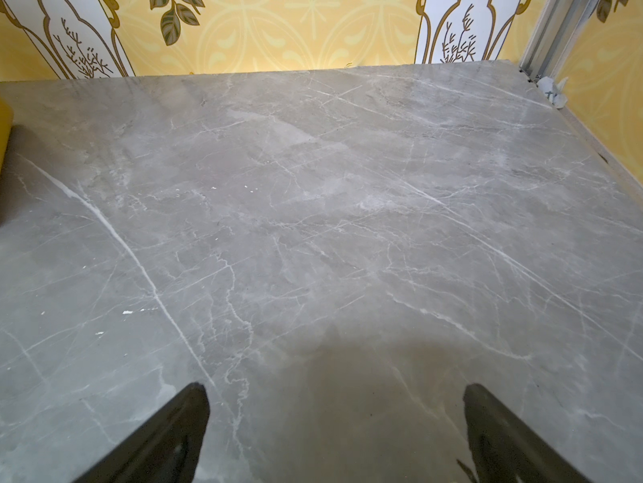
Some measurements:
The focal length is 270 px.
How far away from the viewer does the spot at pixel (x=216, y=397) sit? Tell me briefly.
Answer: Depth: 149 mm.
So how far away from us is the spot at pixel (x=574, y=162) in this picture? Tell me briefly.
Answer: Depth: 243 mm.
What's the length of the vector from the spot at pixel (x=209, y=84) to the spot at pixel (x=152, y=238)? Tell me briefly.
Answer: approx 249 mm
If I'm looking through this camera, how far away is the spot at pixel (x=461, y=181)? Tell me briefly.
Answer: Close to 237 mm.
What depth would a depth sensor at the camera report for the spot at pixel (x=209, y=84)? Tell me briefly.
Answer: 371 mm.
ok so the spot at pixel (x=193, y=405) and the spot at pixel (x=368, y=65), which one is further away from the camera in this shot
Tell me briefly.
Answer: The spot at pixel (x=368, y=65) sits farther back.
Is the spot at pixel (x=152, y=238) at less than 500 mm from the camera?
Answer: Yes
